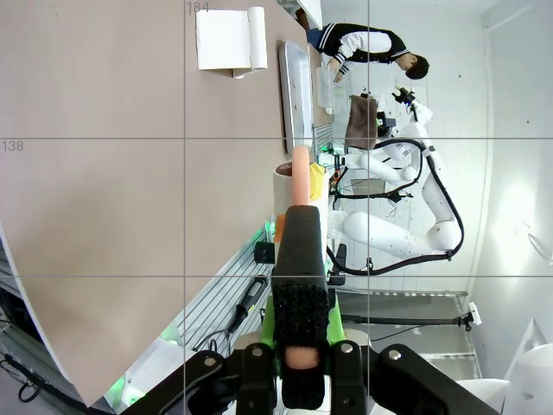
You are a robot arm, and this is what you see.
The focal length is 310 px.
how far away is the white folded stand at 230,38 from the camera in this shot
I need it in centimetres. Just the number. 44.1
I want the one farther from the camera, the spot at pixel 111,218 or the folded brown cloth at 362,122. folded brown cloth at 362,122
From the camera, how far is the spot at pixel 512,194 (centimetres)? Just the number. 262.4
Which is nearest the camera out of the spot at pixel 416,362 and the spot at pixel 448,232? spot at pixel 416,362
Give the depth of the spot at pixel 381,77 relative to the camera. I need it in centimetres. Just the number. 348.4
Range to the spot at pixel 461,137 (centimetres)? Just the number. 335.7
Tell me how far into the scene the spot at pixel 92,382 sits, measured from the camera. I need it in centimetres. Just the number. 25.3
